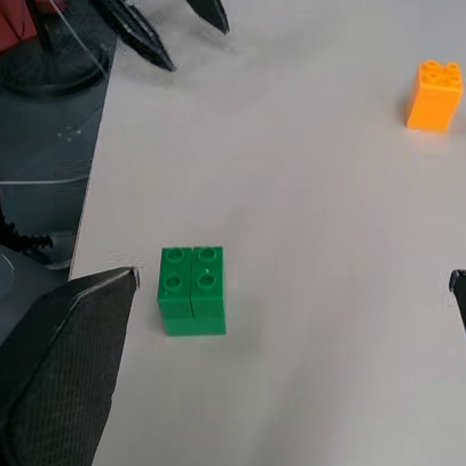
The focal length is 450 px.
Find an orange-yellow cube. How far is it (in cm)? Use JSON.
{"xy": [437, 91], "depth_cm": 31.1}
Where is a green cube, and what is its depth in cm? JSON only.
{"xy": [208, 274], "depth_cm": 21.0}
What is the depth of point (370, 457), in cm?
20.1
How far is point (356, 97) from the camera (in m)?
0.364
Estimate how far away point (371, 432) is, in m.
0.207
